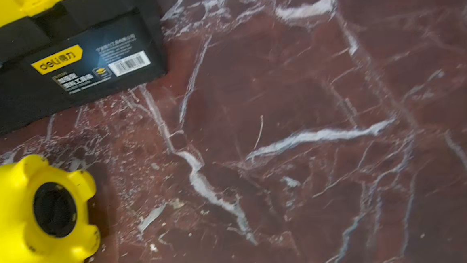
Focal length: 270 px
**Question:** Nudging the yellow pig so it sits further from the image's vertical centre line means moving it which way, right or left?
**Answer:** left

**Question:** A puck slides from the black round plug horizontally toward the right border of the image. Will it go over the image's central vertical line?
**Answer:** yes

